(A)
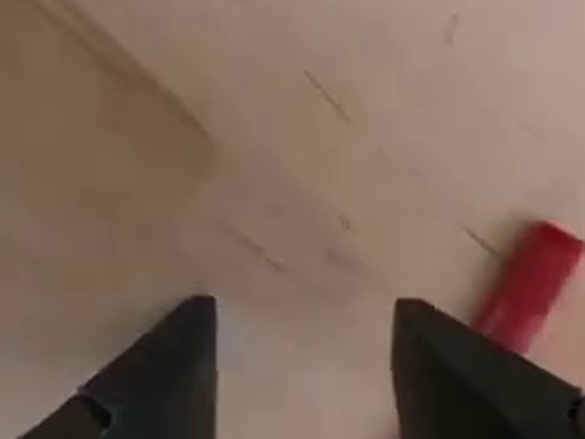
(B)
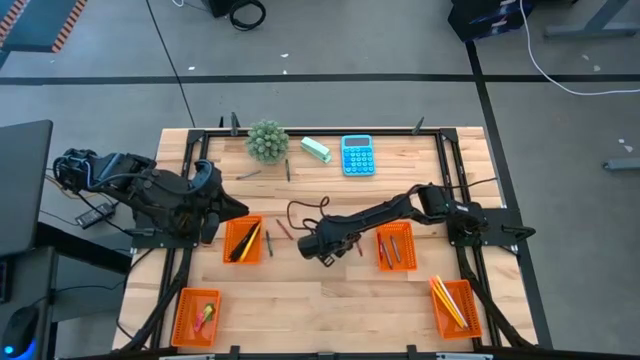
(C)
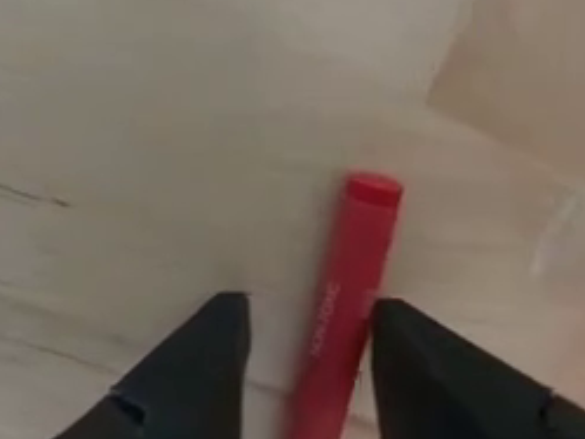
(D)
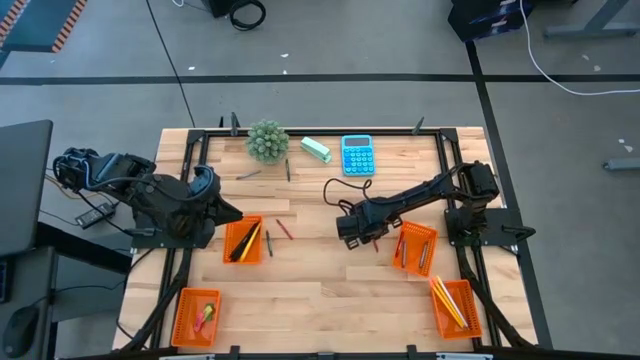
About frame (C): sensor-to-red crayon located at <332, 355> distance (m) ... 0.105
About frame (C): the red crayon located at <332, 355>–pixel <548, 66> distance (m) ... 0.048
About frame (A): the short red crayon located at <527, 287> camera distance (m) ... 0.125
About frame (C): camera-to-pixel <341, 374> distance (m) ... 0.107
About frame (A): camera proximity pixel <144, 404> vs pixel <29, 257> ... pixel <144, 404>
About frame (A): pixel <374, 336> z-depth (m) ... 0.120
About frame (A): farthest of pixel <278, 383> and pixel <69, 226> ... pixel <278, 383>
